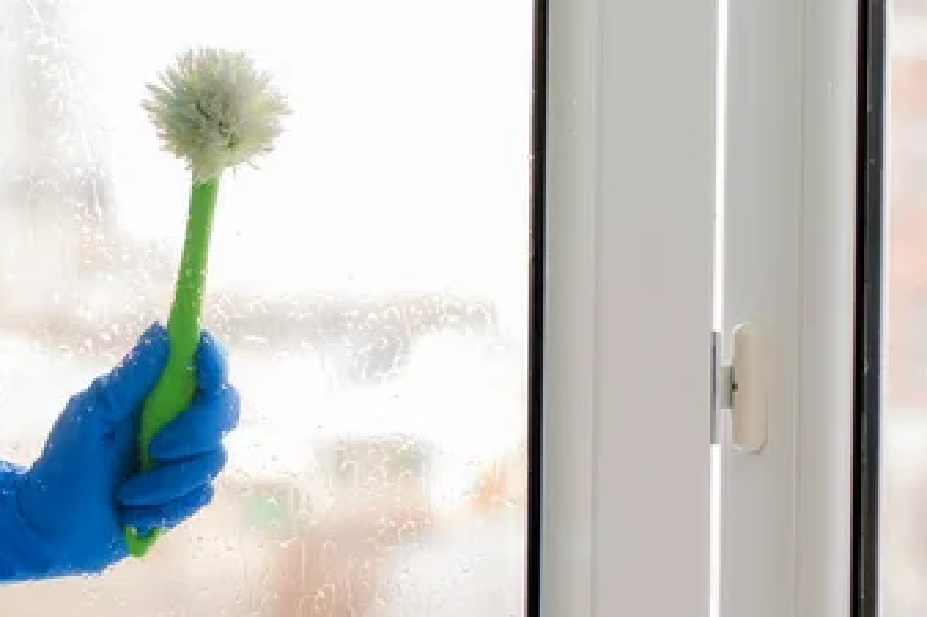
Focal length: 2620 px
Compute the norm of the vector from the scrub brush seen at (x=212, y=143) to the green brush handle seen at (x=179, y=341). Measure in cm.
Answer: 9.5cm
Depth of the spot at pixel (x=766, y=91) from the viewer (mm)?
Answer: 1335mm
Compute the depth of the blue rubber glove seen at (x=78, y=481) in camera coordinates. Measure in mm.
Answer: 1240mm
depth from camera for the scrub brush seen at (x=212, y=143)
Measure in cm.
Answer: 123.8cm
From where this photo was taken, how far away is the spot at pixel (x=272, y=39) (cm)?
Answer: 129.6cm
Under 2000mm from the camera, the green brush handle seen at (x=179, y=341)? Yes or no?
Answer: yes
